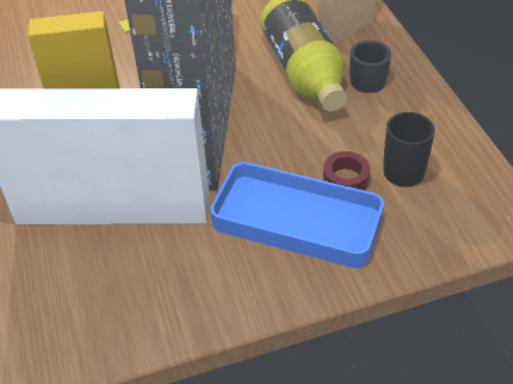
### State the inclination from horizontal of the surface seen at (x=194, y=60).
90°

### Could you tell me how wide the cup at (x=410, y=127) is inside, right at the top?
0.043 meters

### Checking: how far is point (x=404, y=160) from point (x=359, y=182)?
0.051 meters

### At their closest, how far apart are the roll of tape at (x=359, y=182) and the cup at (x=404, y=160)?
0.016 meters

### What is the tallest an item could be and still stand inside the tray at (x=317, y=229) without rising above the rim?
0.020 meters

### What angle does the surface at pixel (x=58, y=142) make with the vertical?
0°

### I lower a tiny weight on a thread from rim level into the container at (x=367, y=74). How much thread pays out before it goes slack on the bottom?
0.041 meters

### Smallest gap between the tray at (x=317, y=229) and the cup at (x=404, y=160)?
0.039 meters

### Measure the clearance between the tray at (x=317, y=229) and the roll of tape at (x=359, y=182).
0.005 meters

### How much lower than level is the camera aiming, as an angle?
48°

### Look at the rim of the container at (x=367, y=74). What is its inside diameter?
0.039 meters

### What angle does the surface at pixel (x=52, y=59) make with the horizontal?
90°

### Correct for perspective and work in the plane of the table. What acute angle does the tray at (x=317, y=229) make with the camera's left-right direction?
20°

